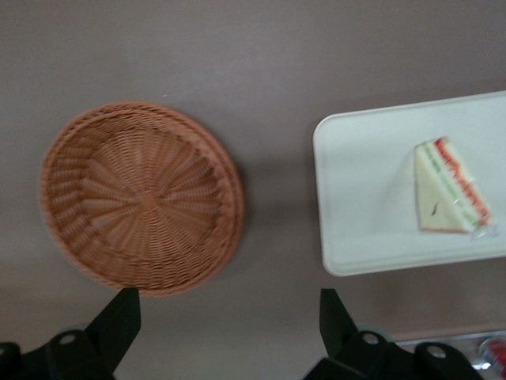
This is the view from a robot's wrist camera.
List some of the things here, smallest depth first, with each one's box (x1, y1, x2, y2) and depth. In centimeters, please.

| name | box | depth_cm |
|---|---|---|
| brown wicker basket | [41, 102, 244, 295] | 47.6 |
| white rectangular tray | [313, 91, 506, 276] | 50.0 |

